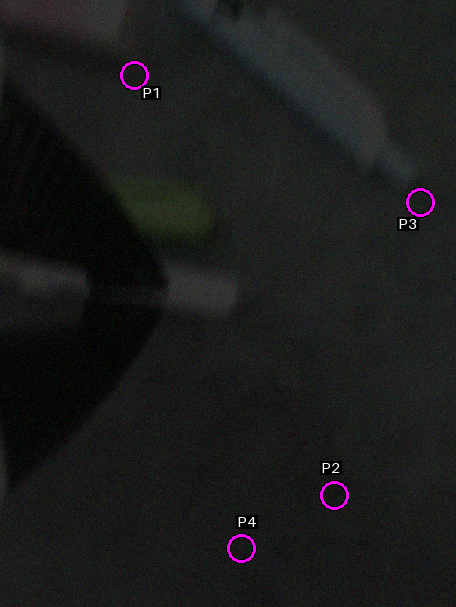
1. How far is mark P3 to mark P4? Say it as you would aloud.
eleven centimetres
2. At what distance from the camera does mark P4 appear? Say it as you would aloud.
fifteen centimetres
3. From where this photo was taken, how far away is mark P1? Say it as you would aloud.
sixteen centimetres
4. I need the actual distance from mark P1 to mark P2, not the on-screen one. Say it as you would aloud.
fourteen centimetres
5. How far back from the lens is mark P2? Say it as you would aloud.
fourteen centimetres
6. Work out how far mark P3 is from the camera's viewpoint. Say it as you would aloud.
fourteen centimetres
